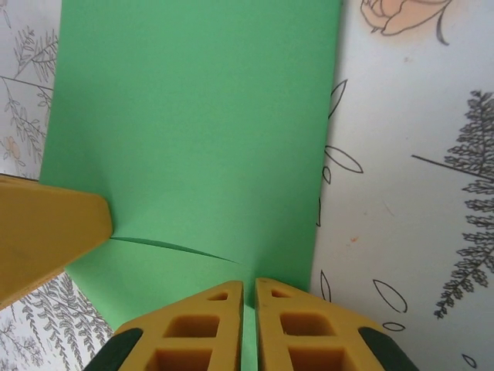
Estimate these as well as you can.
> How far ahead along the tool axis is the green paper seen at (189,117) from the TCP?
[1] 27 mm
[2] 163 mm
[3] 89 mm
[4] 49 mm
1
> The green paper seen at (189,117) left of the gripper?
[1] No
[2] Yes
2
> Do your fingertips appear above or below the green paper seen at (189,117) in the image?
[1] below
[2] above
1
